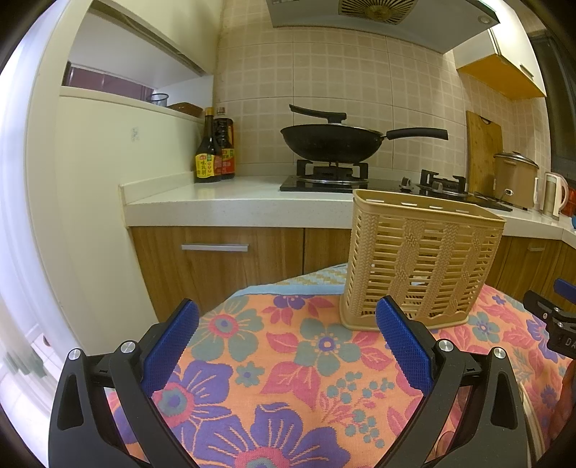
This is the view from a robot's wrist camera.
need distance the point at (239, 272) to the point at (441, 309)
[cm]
Approximately 36.4 centimeters.
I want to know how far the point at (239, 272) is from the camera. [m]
Approximately 0.438 meters.
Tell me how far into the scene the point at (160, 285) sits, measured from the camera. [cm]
Approximately 46.9 centimeters.
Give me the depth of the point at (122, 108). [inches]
Approximately 12.9 inches.
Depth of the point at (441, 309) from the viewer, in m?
Approximately 0.205 meters.
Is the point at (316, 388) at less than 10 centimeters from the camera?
No.
